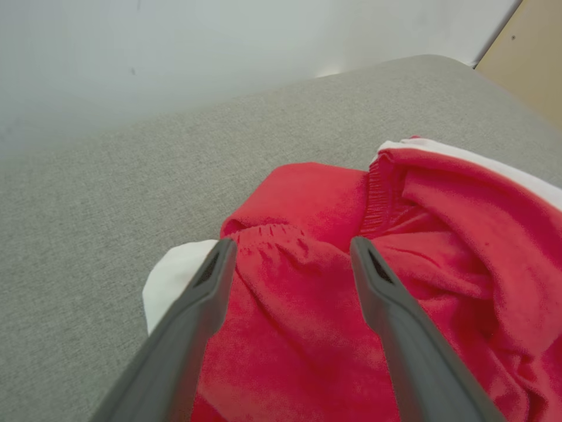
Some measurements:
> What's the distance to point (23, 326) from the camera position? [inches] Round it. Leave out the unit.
6
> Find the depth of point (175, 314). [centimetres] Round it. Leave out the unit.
7
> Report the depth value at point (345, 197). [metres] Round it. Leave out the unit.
0.18
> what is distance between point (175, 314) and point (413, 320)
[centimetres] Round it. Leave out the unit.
6
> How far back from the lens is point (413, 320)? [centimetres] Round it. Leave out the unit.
7
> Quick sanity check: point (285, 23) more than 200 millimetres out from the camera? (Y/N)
Y.
